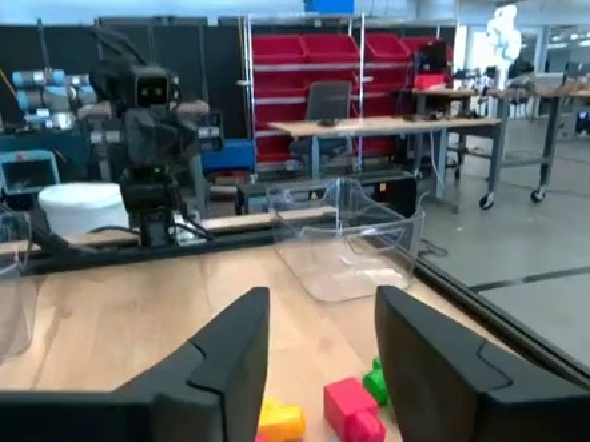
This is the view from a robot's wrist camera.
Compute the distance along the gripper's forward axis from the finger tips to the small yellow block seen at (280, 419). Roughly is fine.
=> 171 mm
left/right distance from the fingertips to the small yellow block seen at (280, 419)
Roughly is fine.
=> left 10 mm
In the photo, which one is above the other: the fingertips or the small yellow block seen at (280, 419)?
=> the fingertips
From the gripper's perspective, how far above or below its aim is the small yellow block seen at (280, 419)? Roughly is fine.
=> down 208 mm
